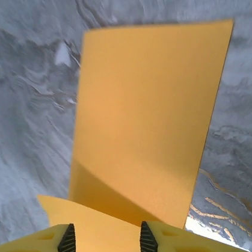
Q: Must the end effector translate rightward to align with the paper at (150, 115)?
A: yes
Q: How far is the paper at (150, 115) from me, looking through this camera? No need to be exact.
A: approx. 127 millimetres
Q: Vertically, in the gripper's view, how far is the paper at (150, 115) from the jaws' center line? No need to be exact.
A: 32 millimetres up
